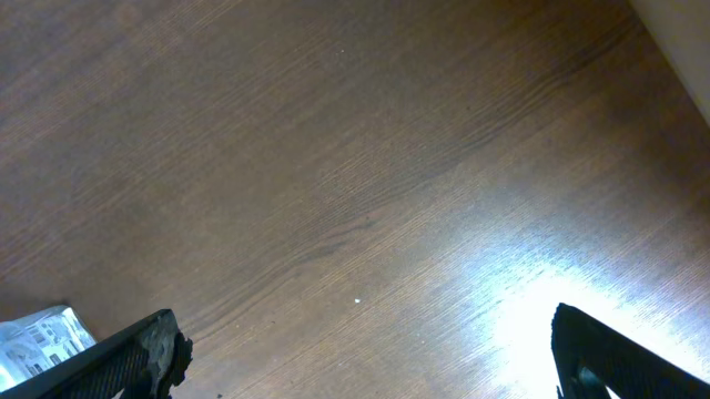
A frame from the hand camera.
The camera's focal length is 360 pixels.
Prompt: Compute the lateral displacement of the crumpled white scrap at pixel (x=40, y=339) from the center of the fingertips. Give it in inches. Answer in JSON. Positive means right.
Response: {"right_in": -10.8}

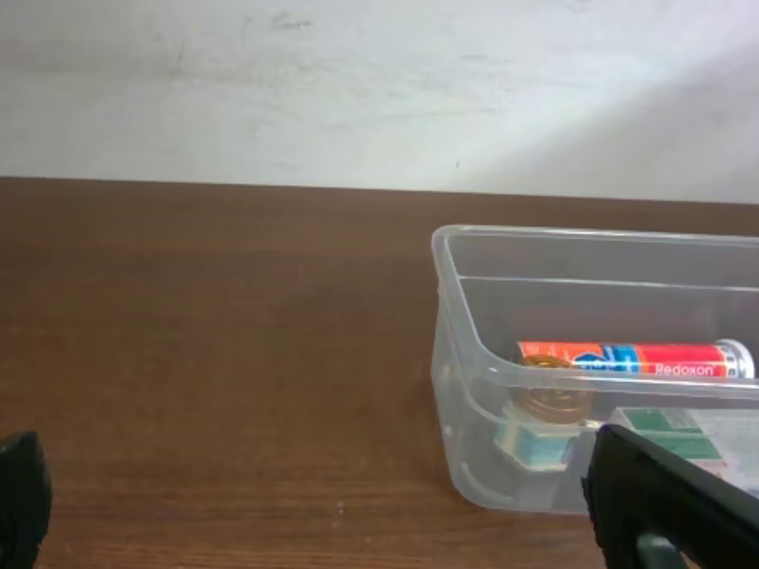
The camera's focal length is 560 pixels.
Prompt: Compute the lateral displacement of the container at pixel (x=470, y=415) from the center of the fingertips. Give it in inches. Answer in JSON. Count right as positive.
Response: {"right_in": 2.6}

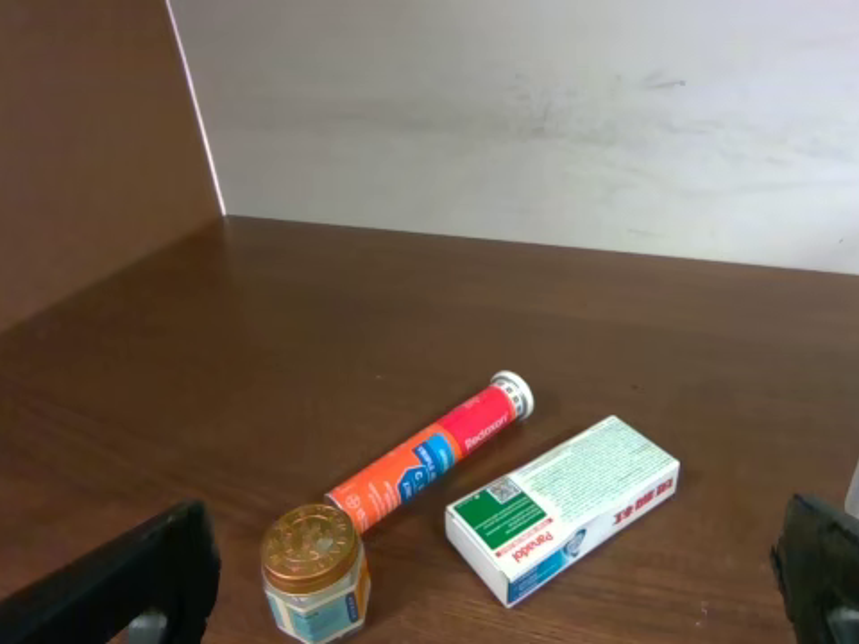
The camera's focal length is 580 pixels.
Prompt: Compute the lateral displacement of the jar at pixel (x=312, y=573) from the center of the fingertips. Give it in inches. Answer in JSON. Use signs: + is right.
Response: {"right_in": -2.9}

